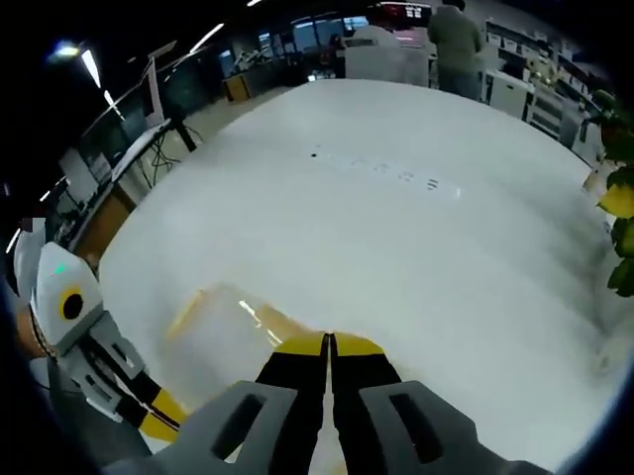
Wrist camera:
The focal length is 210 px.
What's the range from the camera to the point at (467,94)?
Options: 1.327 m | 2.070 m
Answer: 1.327 m
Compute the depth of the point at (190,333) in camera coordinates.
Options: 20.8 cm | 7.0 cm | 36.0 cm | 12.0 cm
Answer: 20.8 cm
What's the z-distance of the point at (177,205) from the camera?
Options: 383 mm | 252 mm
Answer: 383 mm
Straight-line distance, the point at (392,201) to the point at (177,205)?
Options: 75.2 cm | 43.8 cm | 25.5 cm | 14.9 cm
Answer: 43.8 cm
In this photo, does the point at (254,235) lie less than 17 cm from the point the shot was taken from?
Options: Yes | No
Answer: No
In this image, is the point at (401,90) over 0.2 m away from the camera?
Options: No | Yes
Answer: Yes
